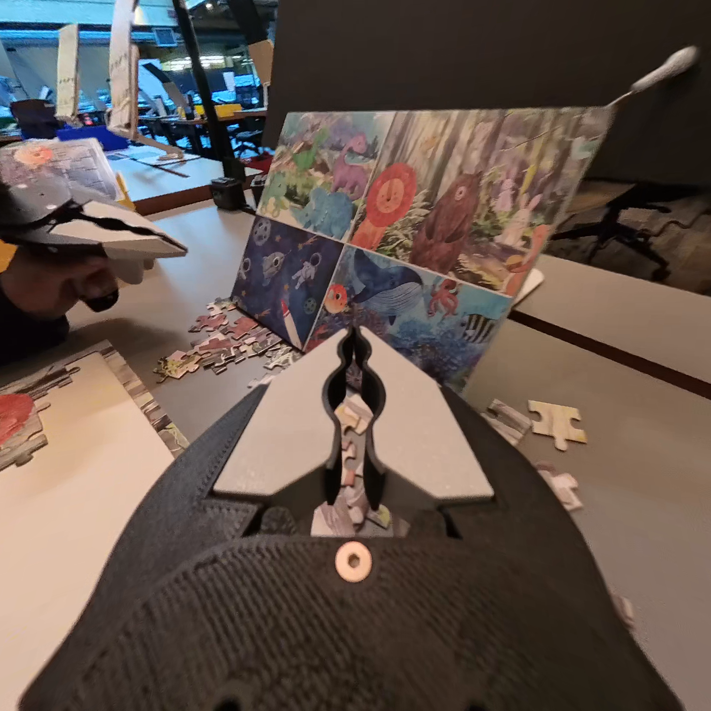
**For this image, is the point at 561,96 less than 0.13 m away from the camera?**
No

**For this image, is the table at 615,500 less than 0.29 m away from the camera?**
Yes

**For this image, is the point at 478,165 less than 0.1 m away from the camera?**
No

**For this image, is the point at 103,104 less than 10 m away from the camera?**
Yes

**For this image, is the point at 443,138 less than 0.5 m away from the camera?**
Yes

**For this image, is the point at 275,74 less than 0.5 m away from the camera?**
Yes

